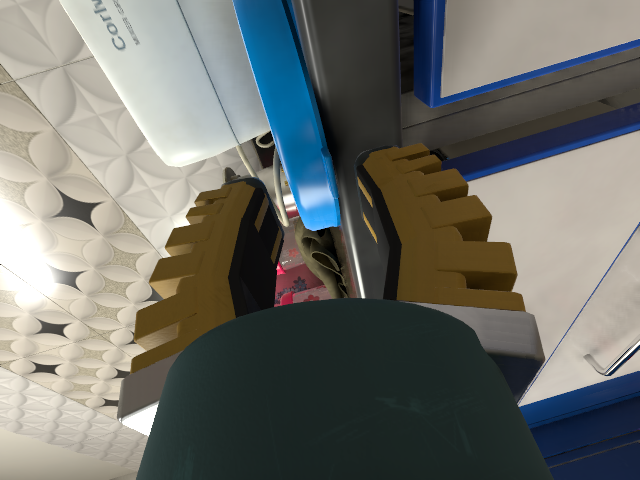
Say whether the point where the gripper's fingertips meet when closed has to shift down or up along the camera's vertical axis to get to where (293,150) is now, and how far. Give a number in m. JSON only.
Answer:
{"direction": "up", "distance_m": 0.027}

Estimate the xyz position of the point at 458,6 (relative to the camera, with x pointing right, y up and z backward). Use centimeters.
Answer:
(4.7, 7.8, -10.4)

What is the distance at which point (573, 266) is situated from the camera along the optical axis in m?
0.229

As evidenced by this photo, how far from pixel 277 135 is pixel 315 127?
1.6 cm

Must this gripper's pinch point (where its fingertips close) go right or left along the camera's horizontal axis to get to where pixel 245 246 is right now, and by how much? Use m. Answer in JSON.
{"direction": "left", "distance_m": 0.021}

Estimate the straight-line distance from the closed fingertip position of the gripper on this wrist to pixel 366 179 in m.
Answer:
0.025

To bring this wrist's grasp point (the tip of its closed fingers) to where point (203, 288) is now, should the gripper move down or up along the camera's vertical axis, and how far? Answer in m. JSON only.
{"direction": "down", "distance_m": 0.022}

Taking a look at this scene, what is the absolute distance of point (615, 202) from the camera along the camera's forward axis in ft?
0.620

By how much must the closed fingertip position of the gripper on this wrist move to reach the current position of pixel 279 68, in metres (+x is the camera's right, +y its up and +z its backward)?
(-0.014, 0.054, 0.002)

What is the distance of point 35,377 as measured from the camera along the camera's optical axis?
941 millimetres

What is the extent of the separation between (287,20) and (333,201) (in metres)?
0.073

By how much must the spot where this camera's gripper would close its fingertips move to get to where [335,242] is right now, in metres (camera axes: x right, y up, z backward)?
(0.016, -0.012, -0.181)

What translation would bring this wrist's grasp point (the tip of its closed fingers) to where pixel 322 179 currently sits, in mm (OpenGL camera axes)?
(2, 17, -19)

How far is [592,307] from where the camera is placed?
0.297 m

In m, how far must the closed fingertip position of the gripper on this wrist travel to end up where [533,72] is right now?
0.105

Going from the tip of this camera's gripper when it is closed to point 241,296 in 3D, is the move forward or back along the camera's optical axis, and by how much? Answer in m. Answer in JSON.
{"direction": "back", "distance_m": 0.041}

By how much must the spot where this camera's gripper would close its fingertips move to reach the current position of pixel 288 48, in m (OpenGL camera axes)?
(-0.011, 0.061, 0.003)

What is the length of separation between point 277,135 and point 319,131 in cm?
1.7

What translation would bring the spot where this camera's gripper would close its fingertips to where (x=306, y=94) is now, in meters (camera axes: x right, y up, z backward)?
(-0.004, 0.045, 0.000)

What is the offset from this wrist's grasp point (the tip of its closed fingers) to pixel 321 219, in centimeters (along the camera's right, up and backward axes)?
(0.2, 0.1, -4.4)
